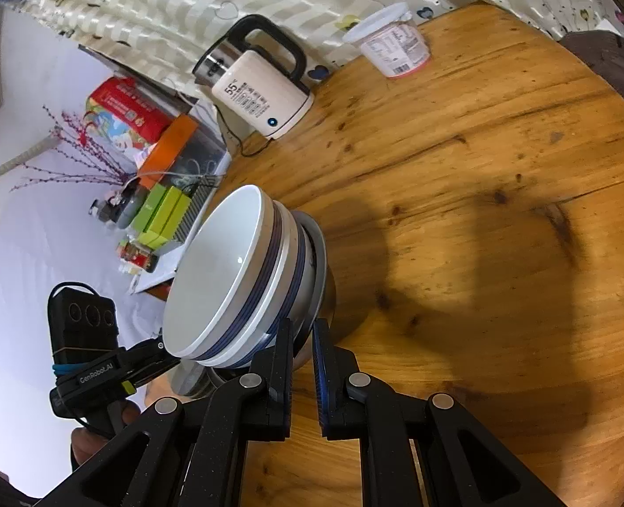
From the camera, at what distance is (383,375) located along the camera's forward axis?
0.521 feet

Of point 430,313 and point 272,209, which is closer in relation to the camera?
point 272,209

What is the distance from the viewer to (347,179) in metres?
0.290

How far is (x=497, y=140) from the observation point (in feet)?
0.558

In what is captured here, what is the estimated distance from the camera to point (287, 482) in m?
0.154

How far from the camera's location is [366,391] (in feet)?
0.231

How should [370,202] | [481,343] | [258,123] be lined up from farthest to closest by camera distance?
[258,123] > [370,202] > [481,343]

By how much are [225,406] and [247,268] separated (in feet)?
0.201

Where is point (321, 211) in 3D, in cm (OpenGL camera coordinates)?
(1.1, 4.6, -29.5)

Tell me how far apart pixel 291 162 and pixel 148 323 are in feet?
3.859

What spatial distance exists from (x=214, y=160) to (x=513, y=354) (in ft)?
3.044

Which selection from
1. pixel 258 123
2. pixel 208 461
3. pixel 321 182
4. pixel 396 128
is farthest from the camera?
pixel 258 123

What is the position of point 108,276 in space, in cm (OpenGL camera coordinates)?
(-96.6, -10.7, -102.3)

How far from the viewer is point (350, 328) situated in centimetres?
19.6

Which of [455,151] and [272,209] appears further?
[455,151]

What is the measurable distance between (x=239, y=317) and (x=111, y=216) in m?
0.836

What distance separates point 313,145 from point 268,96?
17.6cm

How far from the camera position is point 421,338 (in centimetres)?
15.5

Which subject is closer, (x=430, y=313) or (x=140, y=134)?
(x=430, y=313)

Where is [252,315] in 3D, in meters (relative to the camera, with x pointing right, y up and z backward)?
(-0.027, -0.028, -0.117)

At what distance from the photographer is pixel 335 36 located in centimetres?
45.7

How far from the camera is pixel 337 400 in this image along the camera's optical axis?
0.069 m

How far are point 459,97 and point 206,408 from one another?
32.2 cm
